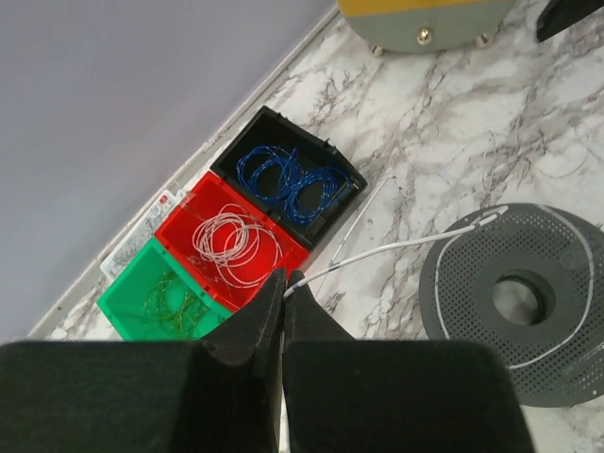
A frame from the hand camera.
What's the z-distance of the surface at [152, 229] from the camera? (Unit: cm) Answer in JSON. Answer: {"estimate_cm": 61.3}
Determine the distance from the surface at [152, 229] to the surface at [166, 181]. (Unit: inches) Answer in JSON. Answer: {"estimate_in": 3.5}
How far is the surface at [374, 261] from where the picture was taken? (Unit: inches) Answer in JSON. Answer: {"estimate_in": 19.2}
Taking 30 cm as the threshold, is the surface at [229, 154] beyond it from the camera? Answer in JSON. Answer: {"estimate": true}
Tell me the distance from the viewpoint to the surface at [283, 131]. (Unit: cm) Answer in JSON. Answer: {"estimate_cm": 52.4}
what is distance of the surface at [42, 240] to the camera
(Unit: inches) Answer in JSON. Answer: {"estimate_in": 21.8}
